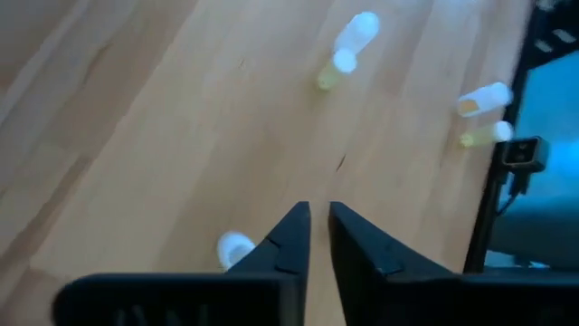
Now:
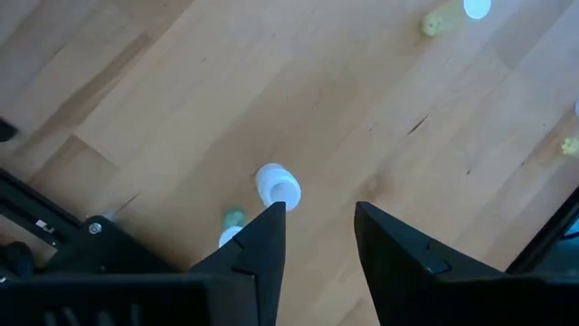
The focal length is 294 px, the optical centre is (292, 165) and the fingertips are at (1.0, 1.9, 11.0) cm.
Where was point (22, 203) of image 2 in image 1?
out of view
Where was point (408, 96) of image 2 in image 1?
[326, 139]
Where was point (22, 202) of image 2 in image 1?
out of view
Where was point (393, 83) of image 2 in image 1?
[310, 133]
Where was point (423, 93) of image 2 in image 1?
[337, 133]
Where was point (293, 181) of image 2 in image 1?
[248, 240]
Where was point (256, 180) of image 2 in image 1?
[217, 249]
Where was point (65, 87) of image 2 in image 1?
[14, 224]
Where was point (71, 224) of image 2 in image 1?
out of view
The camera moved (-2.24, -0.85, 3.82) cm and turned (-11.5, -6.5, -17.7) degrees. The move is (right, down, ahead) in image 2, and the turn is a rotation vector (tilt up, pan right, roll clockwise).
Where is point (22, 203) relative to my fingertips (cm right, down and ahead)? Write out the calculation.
Match in image 1: out of view, so can't triangulate
Estimated depth: about 24.1 cm
Right of the camera: about -22.5 cm
Down from the camera: about 3.1 cm
Offset = (right, down, depth) - fingertips = (-22.5, 3.1, 24.1) - (1.0, 1.9, 11.0) = (-23.5, 1.2, 13.1) cm
Is that point where the fingertips would close? no
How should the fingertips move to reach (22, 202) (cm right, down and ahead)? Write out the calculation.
Match in image 1: out of view, so can't triangulate
Estimated depth: about 24.1 cm
Right of the camera: about -22.5 cm
Down from the camera: about 3.0 cm
Offset = (right, down, depth) - fingertips = (-22.5, 3.0, 24.1) - (1.0, 1.9, 11.0) = (-23.5, 1.1, 13.1) cm
Is that point where the fingertips would close? no
